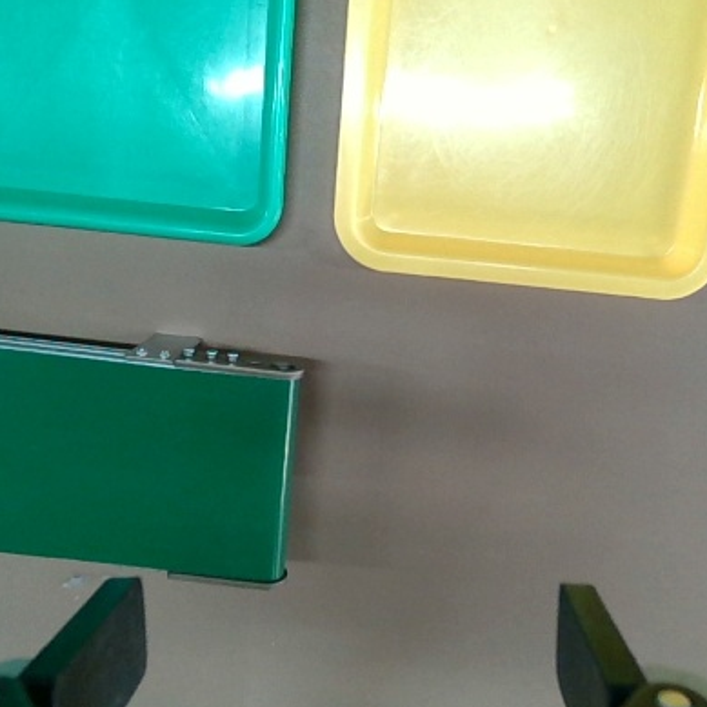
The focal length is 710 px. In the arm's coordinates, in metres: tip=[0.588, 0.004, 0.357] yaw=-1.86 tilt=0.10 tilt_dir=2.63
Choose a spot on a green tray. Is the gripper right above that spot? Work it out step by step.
Green tray: pixel (99, 49)
Where the gripper would land: (395, 321)
Gap right in the image: about -0.198 m
Gap up in the image: about 0.191 m
Image right, in the arm's axes = (cos(yaw), sin(yaw)) = (cos(-1.86), sin(-1.86)) = (-0.285, -0.958)
Image up, in the arm's axes = (-sin(yaw), cos(yaw)) = (0.958, -0.285)
Move = gap right * image right + gap up * image up = -0.198 * (-0.285, -0.958) + 0.191 * (0.958, -0.285) = (0.239, 0.135) m
Goal = tip + move = (0.588, 0.004) + (0.239, 0.135) = (0.827, 0.139) m
Length of the move = sqrt(0.239^2 + 0.135^2) = 0.274 m
Lined up (within 0.02 m)? 0.274 >= 0.02, so no
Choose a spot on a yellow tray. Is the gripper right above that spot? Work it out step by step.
Yellow tray: pixel (555, 60)
Where the gripper would land: (395, 321)
Gap right in the image: about 0.111 m
Gap up in the image: about 0.178 m
Image right, in the arm's axes = (cos(yaw), sin(yaw)) = (cos(-1.86), sin(-1.86)) = (-0.285, -0.958)
Image up, in the arm's axes = (-sin(yaw), cos(yaw)) = (0.958, -0.285)
Move = gap right * image right + gap up * image up = 0.111 * (-0.285, -0.958) + 0.178 * (0.958, -0.285) = (0.139, -0.157) m
Goal = tip + move = (0.588, 0.004) + (0.139, -0.157) = (0.727, -0.153) m
Length of the move = sqrt(0.139^2 + (-0.157)^2) = 0.210 m
Lined up (within 0.02 m)? 0.210 >= 0.02, so no
